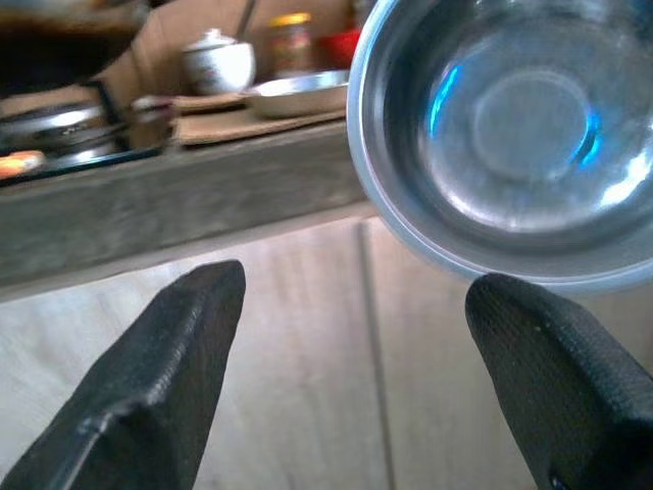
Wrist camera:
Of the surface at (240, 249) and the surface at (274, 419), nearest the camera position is the surface at (240, 249).
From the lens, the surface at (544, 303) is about 8 cm away.
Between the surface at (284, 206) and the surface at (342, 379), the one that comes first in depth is the surface at (284, 206).
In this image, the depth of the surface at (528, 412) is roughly 7 cm.
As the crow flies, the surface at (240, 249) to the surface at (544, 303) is 36 cm.
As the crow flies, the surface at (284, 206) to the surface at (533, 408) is 35 cm.
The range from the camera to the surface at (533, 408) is 7 cm.
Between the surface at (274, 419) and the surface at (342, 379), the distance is 10 cm.
